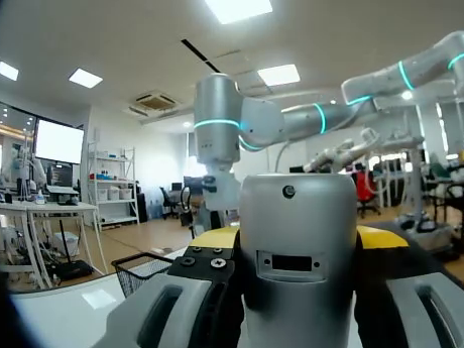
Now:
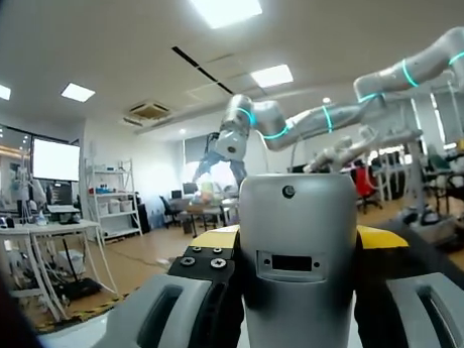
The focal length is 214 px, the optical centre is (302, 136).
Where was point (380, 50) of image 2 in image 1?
[388, 56]
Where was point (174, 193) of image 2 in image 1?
[174, 185]
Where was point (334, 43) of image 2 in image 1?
[342, 46]
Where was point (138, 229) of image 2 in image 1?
[136, 218]
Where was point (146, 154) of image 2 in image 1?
[150, 145]
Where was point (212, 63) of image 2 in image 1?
[220, 58]
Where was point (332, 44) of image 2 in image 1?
[340, 47]
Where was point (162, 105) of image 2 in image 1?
[169, 97]
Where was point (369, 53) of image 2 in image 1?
[377, 58]
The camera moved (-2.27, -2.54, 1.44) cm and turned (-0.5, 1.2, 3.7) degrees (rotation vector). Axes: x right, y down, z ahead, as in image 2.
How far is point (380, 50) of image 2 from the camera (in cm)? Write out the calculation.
Match in image 1: (388, 56)
Lens distortion: too large to triangulate
Depth by eye ≈ 303.7 cm
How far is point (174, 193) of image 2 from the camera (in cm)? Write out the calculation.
Match in image 1: (174, 185)
Lens distortion: too large to triangulate
Depth by eye ≈ 481.0 cm
